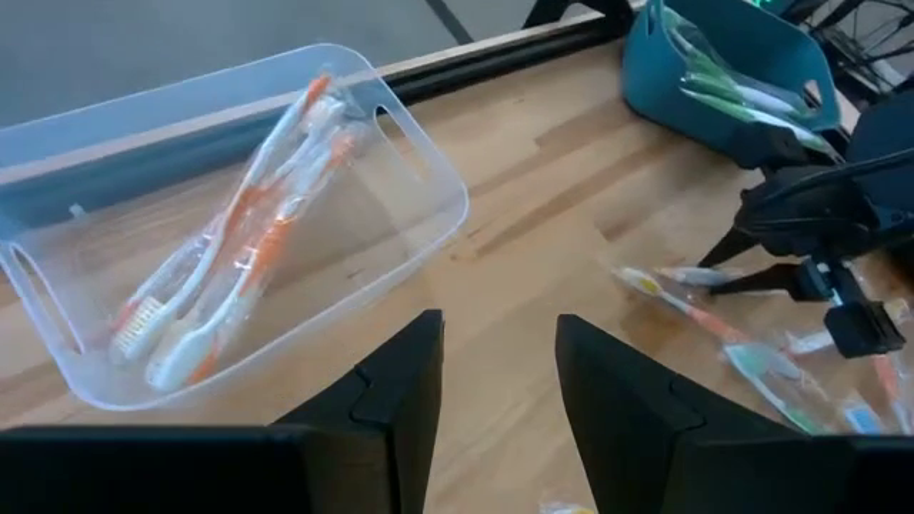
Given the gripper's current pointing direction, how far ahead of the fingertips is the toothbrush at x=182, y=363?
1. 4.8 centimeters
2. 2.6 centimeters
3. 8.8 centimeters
3. 8.8 centimeters
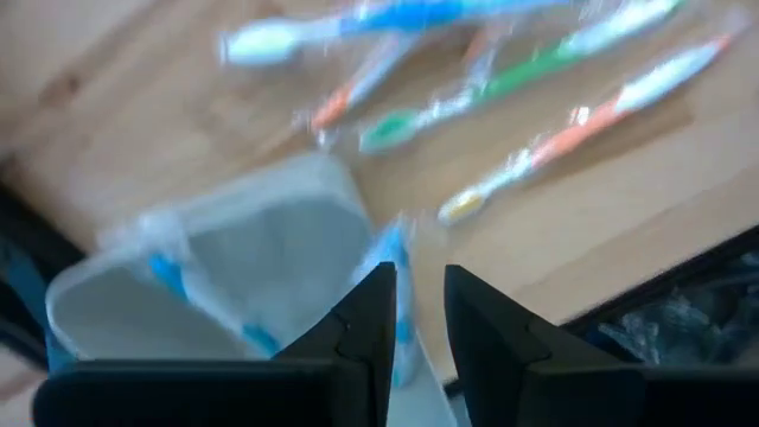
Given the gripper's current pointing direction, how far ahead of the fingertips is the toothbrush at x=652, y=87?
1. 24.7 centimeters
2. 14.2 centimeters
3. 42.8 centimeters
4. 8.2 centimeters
2. 14.2 centimeters
